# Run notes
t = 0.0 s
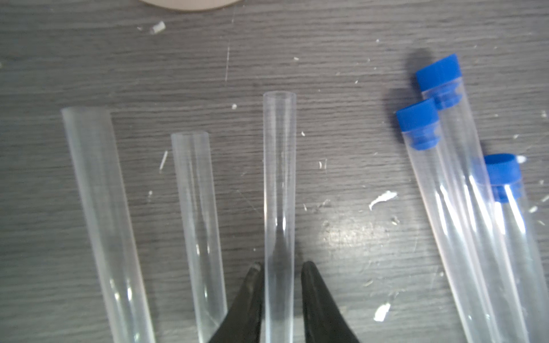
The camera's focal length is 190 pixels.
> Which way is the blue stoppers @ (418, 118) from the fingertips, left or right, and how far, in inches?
Right: 2.6 in
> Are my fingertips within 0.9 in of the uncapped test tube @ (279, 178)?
No
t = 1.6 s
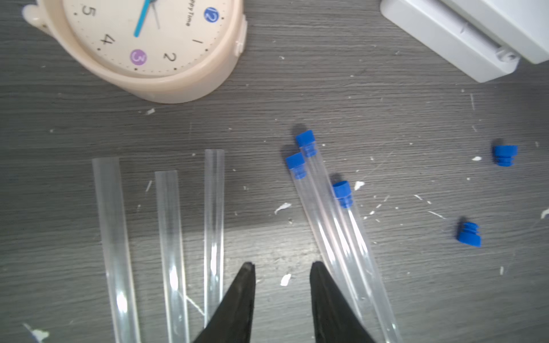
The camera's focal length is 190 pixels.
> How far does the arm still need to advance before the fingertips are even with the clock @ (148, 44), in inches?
3.5 in
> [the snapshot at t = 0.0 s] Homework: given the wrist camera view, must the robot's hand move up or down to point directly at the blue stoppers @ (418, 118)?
Up
